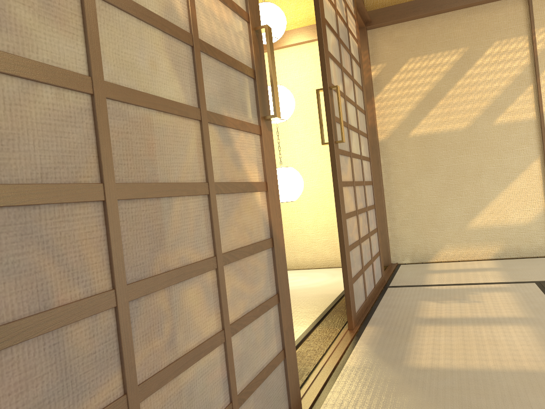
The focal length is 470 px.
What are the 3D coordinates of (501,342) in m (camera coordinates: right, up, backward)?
(0.99, -0.60, -2.05)

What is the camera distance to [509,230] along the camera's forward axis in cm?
414

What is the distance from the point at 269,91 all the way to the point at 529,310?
255cm

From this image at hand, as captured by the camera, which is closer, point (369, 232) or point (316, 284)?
point (369, 232)

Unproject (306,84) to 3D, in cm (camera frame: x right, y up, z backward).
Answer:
(34, 119, -468)

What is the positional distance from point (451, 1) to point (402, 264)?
2363mm

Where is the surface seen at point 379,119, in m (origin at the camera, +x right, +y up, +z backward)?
(1.02, 0.81, -4.48)

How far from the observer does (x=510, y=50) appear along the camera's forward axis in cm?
407

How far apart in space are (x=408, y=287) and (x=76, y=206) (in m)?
2.96

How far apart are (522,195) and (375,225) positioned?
1.48 meters

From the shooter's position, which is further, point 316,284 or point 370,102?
point 370,102

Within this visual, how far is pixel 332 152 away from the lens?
2.48m

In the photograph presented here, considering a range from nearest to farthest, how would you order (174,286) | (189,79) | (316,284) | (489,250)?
(174,286) → (189,79) → (316,284) → (489,250)

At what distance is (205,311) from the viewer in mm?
1085

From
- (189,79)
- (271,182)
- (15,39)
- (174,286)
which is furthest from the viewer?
(271,182)

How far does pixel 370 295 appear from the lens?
3052 mm

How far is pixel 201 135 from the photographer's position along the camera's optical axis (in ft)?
3.77

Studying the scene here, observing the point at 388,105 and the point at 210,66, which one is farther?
the point at 388,105

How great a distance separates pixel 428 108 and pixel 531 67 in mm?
882

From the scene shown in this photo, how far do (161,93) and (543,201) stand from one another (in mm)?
3965

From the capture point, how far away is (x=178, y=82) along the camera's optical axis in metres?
1.07

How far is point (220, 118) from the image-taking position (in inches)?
49.0

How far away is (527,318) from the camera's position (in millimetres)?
2351
